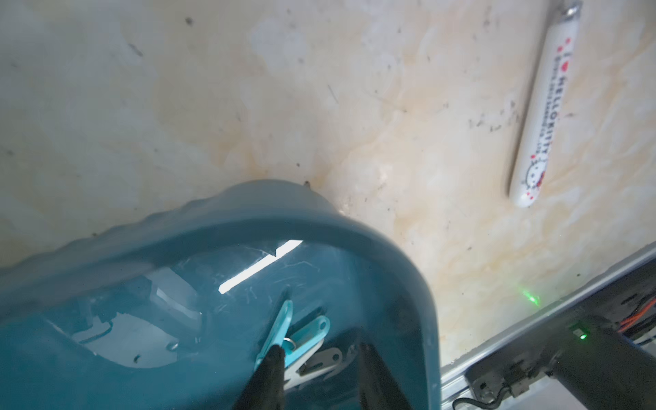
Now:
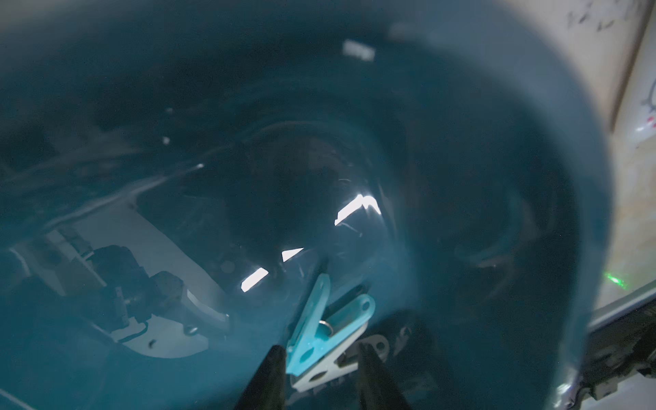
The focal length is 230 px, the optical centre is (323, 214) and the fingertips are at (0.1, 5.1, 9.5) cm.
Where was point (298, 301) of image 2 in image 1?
[267, 321]
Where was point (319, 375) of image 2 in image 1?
[285, 382]
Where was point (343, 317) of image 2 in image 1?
[304, 335]
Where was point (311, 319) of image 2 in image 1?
[277, 336]
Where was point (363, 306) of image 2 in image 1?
[320, 325]
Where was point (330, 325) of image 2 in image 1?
[293, 341]
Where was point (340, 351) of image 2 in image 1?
[301, 362]
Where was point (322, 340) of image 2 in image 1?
[287, 353]
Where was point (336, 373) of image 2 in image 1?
[298, 381]
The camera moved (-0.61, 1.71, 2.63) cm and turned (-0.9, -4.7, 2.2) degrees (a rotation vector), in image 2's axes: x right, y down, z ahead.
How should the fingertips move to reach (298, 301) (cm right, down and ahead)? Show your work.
Same point in image 1: (267, 321)
Lens distortion: small, but non-square pixels can throw off triangulation
Depth by eye ~ 11.4 cm
Right of the camera ~ -1.2 cm
Down from the camera ~ 4.0 cm
From the fingertips = (right, down, depth) - fingertips = (-1.2, 4.0, 11.4) - (0.1, 5.1, 9.5) = (-1.3, -1.1, 1.9) cm
Is that point where the fingertips would close? no
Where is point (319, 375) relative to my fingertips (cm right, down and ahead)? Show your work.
Same point in image 1: (285, 382)
Lens distortion: small
With the camera's turn undone = (285, 382) rotated by (0.9, 4.7, -2.2) degrees = (311, 376)
Disparity in x = 311 - 319 = -8 px, too small to triangulate
Depth by eye ~ 12.3 cm
Right of the camera ~ -0.2 cm
Down from the camera ~ 8.0 cm
From the fingertips = (right, down, depth) - fingertips = (-0.2, 8.0, 12.3) - (0.1, 5.1, 9.5) = (-0.3, 2.9, 2.8) cm
Is that point where the fingertips would close? no
